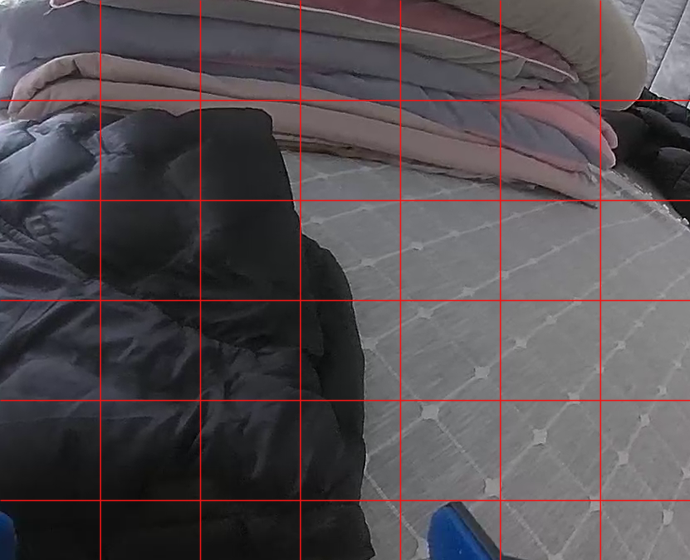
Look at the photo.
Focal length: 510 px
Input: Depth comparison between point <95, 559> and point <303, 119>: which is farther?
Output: point <303, 119>
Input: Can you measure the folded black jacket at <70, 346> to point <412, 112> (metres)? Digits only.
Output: 0.569
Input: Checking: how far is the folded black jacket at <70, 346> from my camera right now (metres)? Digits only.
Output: 0.148
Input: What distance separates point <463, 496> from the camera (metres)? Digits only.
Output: 0.275
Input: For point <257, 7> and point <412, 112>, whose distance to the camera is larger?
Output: point <412, 112>
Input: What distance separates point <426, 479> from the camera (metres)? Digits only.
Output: 0.275
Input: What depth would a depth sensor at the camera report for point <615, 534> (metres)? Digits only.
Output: 0.287
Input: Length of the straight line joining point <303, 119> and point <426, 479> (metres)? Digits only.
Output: 0.433
